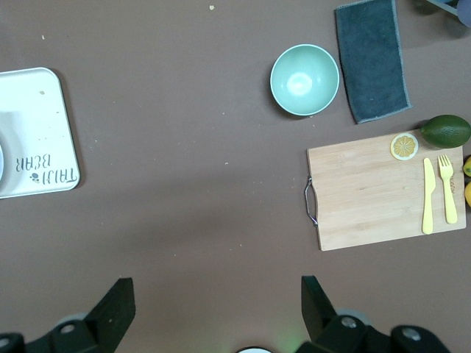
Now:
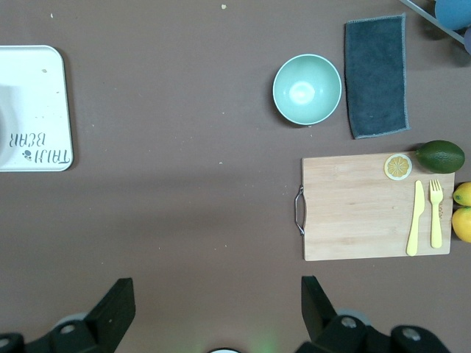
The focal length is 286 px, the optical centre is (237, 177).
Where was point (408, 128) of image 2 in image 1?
[409, 106]
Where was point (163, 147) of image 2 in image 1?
[167, 154]
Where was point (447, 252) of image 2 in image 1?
[464, 226]
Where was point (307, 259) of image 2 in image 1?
[323, 249]
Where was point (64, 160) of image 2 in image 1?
[71, 179]
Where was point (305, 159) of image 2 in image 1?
[310, 150]
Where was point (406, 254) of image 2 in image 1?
[422, 232]
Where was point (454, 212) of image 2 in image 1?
[466, 186]
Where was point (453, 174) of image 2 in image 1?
[461, 147]
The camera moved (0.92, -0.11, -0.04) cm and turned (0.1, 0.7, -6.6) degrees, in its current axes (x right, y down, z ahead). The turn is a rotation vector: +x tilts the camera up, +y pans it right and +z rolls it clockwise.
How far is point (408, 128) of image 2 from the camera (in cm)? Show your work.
Match in image 1: (409, 106)
Lens distortion: small
With the camera's turn undone = (409, 106) rotated by (-0.1, -0.7, 6.6) degrees = (411, 127)
Disparity in x = 411 − 408 = 3 px, too small to triangulate
Estimated depth ≈ 60.7 cm
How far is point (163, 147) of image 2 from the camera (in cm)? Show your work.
Match in image 1: (167, 154)
Lens distortion: small
With the camera's turn undone = (167, 154) rotated by (-0.1, -0.7, 6.6) degrees = (166, 146)
Disparity in x = 166 − 163 = 3 px, too small to triangulate
Estimated depth ≈ 62.8 cm
